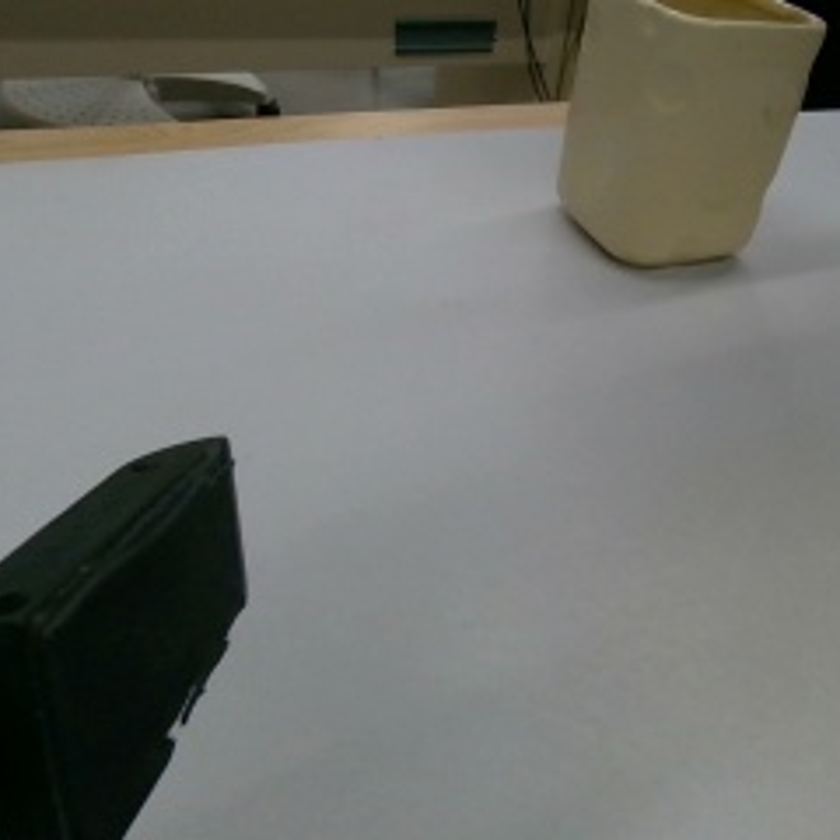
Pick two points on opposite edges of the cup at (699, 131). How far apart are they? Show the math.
Physical size ≈ 9.8 cm
Edge pixels: (567, 107), (784, 147)
Size in the image = √((784 - 567)² + (147 - 107)²) = 221 px
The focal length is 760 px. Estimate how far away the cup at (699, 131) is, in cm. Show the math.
Depth = focal length × physical size / size in the image = 760 × 9.8 / 221 = 33.7 cm
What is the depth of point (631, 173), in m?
0.33
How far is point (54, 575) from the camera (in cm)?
6.4
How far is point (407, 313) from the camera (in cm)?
31.0
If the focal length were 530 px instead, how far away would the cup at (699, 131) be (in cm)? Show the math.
Depth = focal length × physical size / size in the image = 530 × 9.8 / 221 = 23.5 cm
